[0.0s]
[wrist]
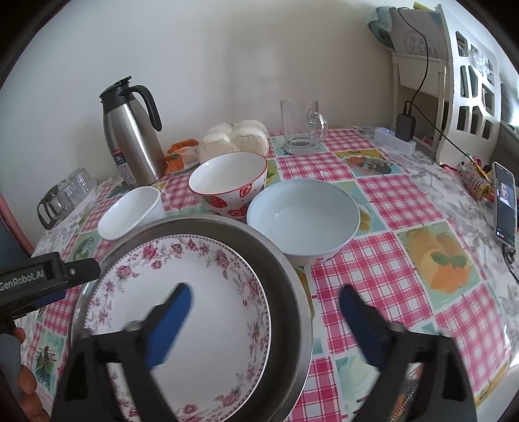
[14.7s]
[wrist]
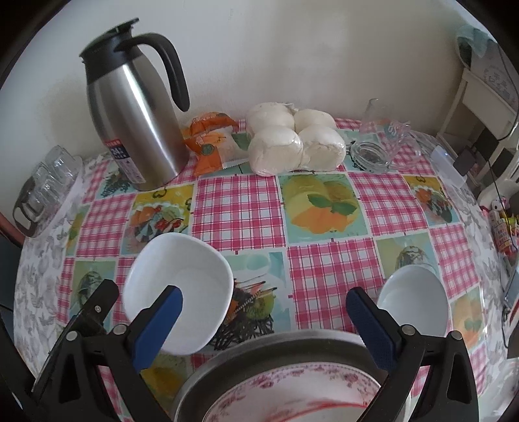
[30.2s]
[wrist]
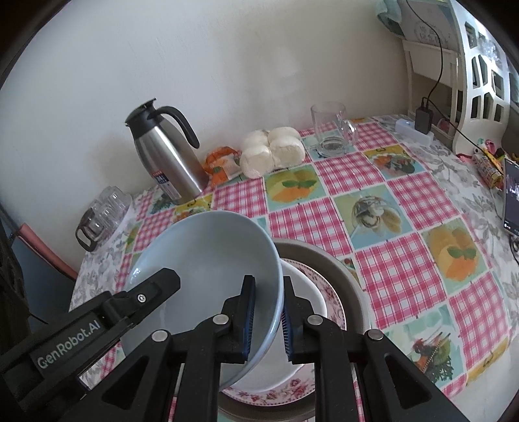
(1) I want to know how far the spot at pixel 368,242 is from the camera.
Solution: 281 mm
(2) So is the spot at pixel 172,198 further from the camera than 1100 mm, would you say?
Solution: No
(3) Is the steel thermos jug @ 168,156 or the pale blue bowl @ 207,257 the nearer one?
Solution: The pale blue bowl
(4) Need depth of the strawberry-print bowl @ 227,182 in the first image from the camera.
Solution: 307 mm
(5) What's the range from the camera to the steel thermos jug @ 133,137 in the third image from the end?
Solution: 343 mm
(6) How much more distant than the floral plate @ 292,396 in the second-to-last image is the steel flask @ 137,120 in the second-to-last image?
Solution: 62 mm
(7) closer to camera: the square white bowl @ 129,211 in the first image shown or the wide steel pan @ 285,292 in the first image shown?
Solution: The wide steel pan
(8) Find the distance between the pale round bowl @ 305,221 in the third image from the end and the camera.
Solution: 223 mm
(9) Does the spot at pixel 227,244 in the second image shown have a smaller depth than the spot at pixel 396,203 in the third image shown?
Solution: Yes
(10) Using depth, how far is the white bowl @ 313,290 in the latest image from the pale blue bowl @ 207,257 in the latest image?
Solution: 84 mm
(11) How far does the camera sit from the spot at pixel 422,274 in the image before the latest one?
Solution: 171 mm
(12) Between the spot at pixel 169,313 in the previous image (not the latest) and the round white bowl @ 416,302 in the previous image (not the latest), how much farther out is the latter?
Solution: 86 mm
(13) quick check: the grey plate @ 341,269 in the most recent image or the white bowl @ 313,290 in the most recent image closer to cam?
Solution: The white bowl
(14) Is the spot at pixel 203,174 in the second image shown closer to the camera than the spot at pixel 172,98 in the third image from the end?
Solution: Yes
